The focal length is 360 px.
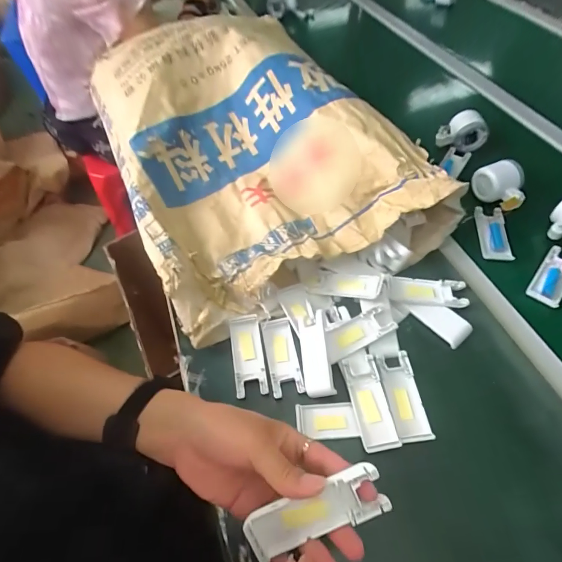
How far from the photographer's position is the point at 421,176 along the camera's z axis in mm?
483

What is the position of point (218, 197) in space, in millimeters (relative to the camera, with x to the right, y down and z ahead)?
(-104, -141, 601)

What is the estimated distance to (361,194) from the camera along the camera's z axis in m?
0.518

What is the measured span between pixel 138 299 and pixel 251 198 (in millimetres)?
670

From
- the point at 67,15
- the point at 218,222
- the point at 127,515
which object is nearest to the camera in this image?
the point at 127,515

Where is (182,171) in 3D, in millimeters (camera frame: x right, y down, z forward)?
(-171, -188, 619)

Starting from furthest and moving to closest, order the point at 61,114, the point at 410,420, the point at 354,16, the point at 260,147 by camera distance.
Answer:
the point at 354,16 > the point at 61,114 > the point at 260,147 > the point at 410,420

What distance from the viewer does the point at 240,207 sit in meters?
0.579

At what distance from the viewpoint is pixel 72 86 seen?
104.9cm

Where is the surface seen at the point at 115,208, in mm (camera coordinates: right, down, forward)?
(-637, -280, 1386)

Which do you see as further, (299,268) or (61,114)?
(61,114)

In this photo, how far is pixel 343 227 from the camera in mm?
529

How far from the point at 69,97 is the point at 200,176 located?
760 millimetres

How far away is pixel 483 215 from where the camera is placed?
0.578m

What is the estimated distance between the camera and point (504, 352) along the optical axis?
44.4cm

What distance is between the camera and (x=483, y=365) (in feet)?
1.452

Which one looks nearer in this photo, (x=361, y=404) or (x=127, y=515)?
(x=127, y=515)

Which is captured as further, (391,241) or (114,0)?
(114,0)

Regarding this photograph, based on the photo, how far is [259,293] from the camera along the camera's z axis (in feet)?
1.601

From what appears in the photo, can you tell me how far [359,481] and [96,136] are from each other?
4.276 ft

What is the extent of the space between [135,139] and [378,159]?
15.89 inches

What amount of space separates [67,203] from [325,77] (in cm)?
199.5

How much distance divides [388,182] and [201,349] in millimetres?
347
